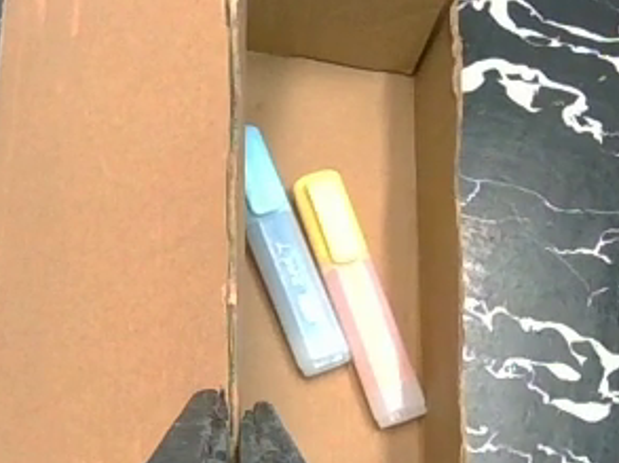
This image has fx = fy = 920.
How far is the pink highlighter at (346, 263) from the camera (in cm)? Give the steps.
True span ≈ 11.5 cm
Endpoints: (314, 174), (404, 421)
Apparent span = √((404 − 314)² + (421 − 174)²) = 263 px
Depth = focal length × true span ÷ apparent span = 920 × 11.5 ÷ 263 = 40.2 cm
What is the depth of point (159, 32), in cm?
18.6
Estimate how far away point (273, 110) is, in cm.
43.6
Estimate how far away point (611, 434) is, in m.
0.411
